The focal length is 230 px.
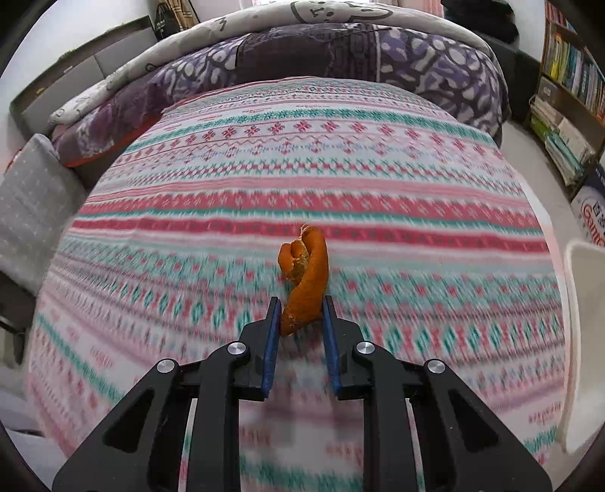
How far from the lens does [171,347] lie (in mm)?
131

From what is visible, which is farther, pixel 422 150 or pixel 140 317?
pixel 422 150

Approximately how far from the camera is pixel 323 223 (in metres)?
0.162

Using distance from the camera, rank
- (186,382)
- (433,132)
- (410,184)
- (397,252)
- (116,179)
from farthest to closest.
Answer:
(116,179) → (433,132) → (410,184) → (397,252) → (186,382)

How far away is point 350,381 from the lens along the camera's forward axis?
0.063m

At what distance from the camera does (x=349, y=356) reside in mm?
74

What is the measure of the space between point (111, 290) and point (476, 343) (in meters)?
0.291

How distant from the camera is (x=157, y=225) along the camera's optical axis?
0.620 ft

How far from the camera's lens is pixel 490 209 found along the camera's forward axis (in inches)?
5.81

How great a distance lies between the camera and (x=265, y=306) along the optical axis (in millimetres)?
139

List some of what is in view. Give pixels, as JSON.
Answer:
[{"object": "white bin", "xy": [582, 341]}]

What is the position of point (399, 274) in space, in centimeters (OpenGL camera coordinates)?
(6.0, -1.7, -13.6)

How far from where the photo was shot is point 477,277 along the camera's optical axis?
4.89 inches

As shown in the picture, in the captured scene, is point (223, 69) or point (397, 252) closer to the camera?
point (397, 252)

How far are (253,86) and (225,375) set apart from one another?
1.369ft

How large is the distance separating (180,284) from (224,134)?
180mm

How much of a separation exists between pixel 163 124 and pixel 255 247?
0.332 metres

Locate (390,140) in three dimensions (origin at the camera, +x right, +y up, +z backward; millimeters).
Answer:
(85, 103, -197)
